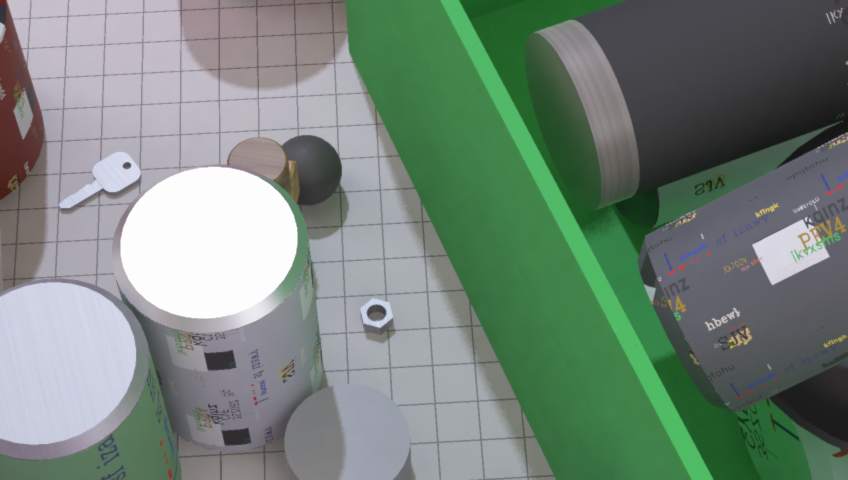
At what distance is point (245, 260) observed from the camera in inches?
28.14

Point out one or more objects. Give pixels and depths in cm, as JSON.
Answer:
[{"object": "ball", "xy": [314, 168], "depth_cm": 83.3}, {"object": "key", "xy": [107, 180], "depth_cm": 86.1}]

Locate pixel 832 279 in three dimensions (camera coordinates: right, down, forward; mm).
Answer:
(133, 13, 626)

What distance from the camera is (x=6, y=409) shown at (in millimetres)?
684

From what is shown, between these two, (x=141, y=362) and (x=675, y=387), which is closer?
(x=141, y=362)

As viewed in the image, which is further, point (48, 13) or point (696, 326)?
point (48, 13)

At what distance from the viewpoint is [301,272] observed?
716 mm

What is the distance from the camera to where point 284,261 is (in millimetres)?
714

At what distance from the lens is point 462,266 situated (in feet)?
2.694

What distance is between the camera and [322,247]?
33.31 inches

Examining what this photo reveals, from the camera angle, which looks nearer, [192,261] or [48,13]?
[192,261]

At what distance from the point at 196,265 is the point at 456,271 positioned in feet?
0.516

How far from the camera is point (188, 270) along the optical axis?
713 mm

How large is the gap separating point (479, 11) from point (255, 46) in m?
0.107

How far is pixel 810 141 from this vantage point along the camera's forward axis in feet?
2.385

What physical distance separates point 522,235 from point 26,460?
0.195 meters

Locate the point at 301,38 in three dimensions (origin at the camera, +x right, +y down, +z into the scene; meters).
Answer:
(-0.058, -0.095, 0.906)

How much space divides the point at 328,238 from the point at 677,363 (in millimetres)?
162
